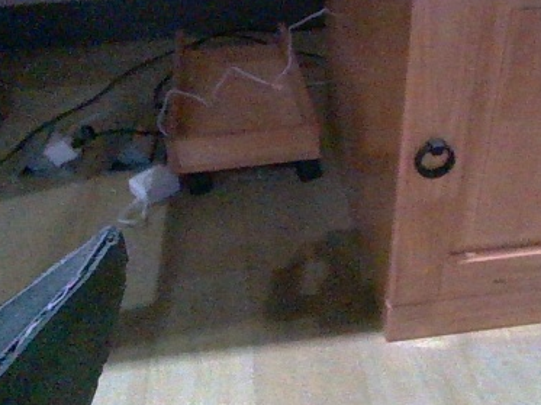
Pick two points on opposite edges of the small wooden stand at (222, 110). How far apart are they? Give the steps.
Real size ≈ 25.2 cm
Endpoints: (169, 114), (313, 104)
Size in the image = sqrt((313 - 169)^2 + (114 - 104)^2) = 144 px
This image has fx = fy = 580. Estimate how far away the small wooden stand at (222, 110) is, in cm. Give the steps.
Depth = focal length * real size / size in the image = 580 * 25.2 / 144 = 101.5 cm
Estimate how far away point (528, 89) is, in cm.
51.3
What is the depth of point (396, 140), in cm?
53.8
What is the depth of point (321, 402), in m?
0.658
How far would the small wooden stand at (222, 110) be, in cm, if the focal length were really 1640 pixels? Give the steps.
Depth = focal length * real size / size in the image = 1640 * 25.2 / 144 = 287.0 cm
